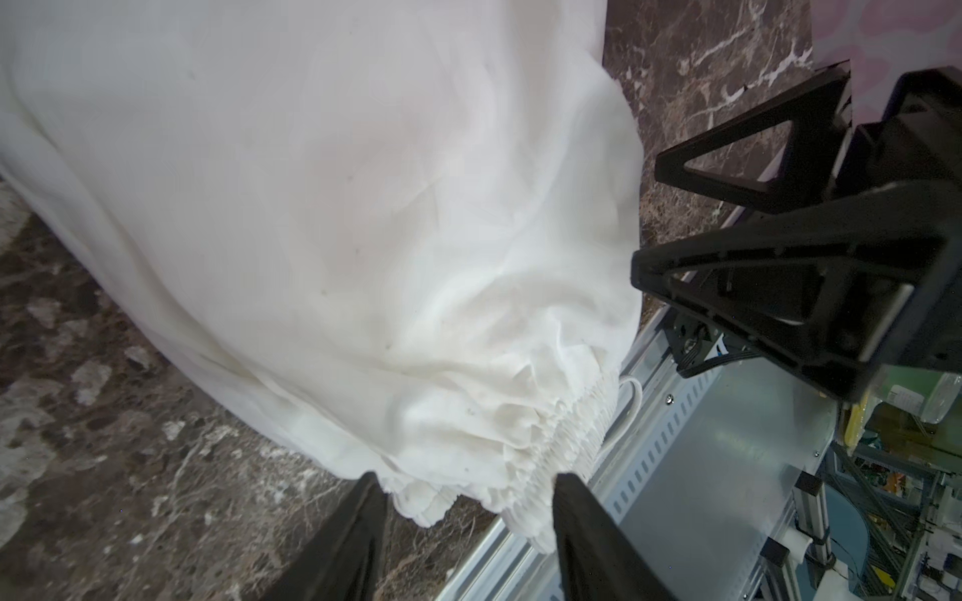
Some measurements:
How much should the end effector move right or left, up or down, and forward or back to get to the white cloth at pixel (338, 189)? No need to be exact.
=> left 53mm; up 64mm; forward 76mm
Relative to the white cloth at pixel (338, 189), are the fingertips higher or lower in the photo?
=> lower
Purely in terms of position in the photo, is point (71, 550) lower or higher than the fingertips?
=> lower
